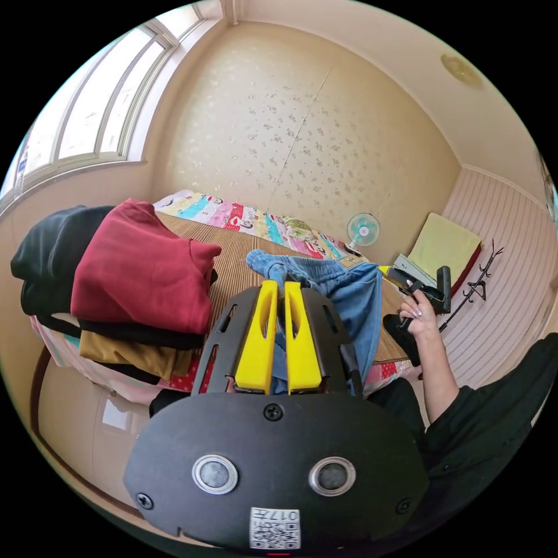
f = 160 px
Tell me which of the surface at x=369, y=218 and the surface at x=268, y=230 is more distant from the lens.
Of the surface at x=369, y=218 and the surface at x=268, y=230, the one sitting further away is the surface at x=369, y=218.
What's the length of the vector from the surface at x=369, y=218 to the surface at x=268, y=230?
The direct distance between the surface at x=369, y=218 and the surface at x=268, y=230 works out to 1.16m.
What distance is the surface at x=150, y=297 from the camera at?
Relative to the camera, the surface at x=150, y=297 sits at a depth of 0.19m.
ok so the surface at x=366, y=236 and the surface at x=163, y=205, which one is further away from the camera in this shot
Looking at the surface at x=366, y=236 and the surface at x=163, y=205, the one further back is the surface at x=366, y=236.
